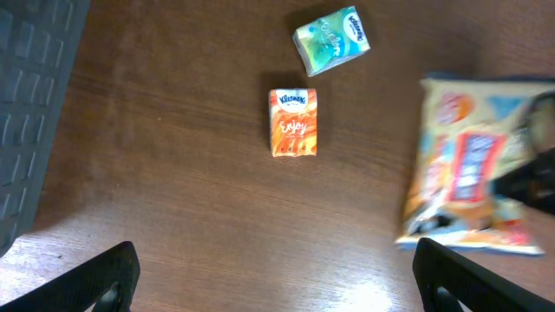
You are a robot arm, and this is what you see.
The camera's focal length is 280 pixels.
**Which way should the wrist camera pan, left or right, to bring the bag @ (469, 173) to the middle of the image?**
right

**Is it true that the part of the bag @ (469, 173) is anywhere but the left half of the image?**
yes

